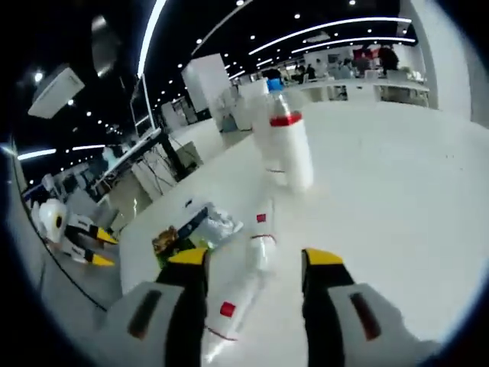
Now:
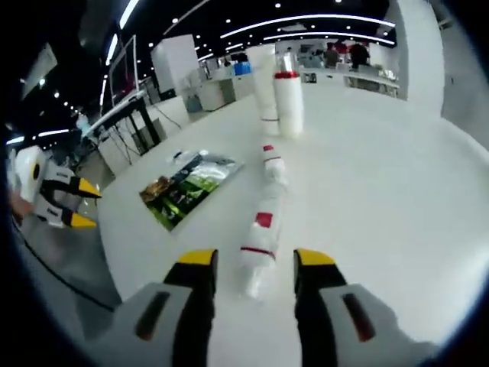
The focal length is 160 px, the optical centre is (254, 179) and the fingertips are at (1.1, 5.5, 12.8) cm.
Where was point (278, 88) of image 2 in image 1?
[279, 137]
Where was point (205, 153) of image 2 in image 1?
[211, 207]
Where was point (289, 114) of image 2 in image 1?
[294, 165]
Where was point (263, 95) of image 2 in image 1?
[263, 146]
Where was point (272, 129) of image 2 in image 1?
[280, 179]
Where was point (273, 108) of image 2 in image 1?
[276, 159]
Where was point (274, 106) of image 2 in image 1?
[277, 158]
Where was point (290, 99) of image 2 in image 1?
[294, 147]
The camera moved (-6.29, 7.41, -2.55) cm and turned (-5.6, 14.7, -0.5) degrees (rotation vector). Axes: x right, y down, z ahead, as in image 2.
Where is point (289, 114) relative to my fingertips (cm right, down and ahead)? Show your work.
In image 1: (294, 165)
Lens distortion: too large to triangulate
Depth ≈ 26.0 cm
Right of the camera ≈ 6.1 cm
Down from the camera ≈ -11.4 cm
Offset = (right, down, depth) - fingertips = (6.1, -11.4, 26.0) - (1.1, 5.5, 12.8) = (5.0, -16.9, 13.2) cm
Would closing now pinch that exact spot? no
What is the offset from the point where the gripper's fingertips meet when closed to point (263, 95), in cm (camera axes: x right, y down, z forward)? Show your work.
In image 1: (263, 146)
Lens distortion: small
With the camera's turn undone = (263, 146) rotated by (5.6, -14.7, 0.5) degrees = (222, 128)
Disparity in x = 222 - 263 = -41 px
Pixels from centre = 222 - 254 = -32 px
Depth = (focal length × move right - pixels from centre × move ahead) / disparity = (160 × (-6.29) - (-32) × (-2.55)) / (-41) = (-1006.4 - 81.6) / (-41) = -1088 / (-41) = 26.5 cm
Right of the camera ≈ 1.6 cm
Down from the camera ≈ -15.2 cm
Offset = (right, down, depth) - fingertips = (1.6, -15.2, 26.5) - (1.1, 5.5, 12.8) = (0.5, -20.7, 13.7) cm
Would closing now pinch that exact spot? no
